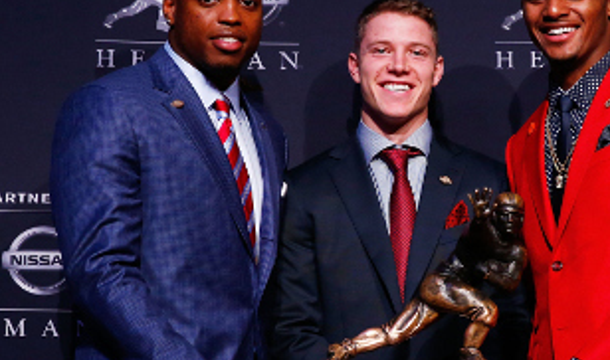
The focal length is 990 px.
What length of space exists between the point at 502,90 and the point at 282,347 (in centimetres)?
135

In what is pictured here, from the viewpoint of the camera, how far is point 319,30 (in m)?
3.44

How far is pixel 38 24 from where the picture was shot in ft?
11.5

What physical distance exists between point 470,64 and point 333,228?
1.03 meters

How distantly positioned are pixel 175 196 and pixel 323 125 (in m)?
1.28

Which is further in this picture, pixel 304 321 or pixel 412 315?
pixel 304 321

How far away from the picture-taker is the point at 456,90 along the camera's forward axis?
341 centimetres

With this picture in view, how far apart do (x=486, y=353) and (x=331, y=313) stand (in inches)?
16.9

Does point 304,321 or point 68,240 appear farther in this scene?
point 304,321

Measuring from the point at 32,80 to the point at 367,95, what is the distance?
1274mm

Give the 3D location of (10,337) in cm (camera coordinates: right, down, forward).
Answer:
(-98, 53, 338)

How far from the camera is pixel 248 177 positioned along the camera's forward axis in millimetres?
2443

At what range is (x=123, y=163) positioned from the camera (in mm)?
2199

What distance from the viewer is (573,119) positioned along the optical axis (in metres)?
2.37

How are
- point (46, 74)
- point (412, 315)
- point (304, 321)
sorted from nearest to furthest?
point (412, 315) → point (304, 321) → point (46, 74)

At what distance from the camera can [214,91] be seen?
2.47 metres

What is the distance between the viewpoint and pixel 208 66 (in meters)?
2.43

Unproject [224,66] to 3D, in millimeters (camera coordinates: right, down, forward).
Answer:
(-191, -273, 2434)

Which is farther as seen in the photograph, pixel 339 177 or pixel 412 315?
pixel 339 177

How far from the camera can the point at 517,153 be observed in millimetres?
2583

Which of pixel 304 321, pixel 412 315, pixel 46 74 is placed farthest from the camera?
pixel 46 74

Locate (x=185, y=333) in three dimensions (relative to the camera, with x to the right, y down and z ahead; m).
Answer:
(-0.26, 0.33, 2.17)

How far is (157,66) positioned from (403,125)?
778 mm
